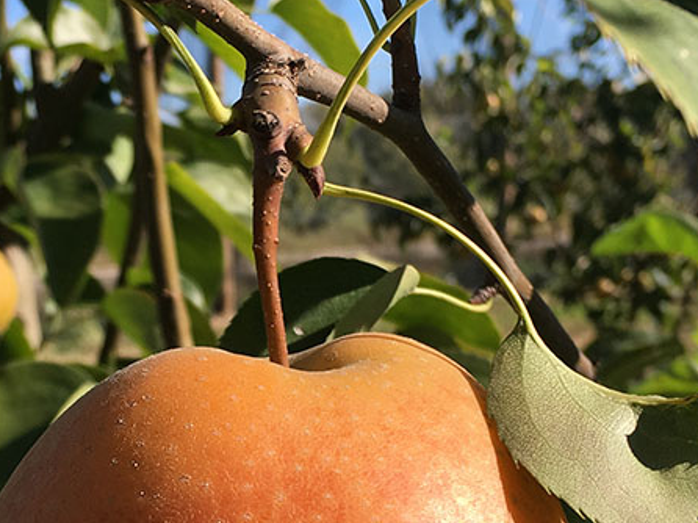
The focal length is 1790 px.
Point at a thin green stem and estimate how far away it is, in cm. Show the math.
Pixel: (449, 232)
Edge pixels: (326, 183), (545, 345)
Apparent size = sqrt((545 - 326)**2 + (345 - 183)**2) = 272 px
Real size ~ 4.1 cm
Depth = focal length * real size / apparent size = 1790 * 4.1 / 272 = 27.0 cm
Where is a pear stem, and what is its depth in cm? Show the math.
Pixel: (271, 177)
Edge pixels: (271, 61), (274, 362)
Apparent size = sqrt((274 - 271)**2 + (362 - 61)**2) = 301 px
Real size ~ 4.2 cm
Depth = focal length * real size / apparent size = 1790 * 4.2 / 301 = 25.0 cm
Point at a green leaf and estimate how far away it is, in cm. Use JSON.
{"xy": [611, 442], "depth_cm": 26.1}
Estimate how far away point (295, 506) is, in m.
0.24
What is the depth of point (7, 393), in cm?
39.4
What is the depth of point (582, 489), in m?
0.25
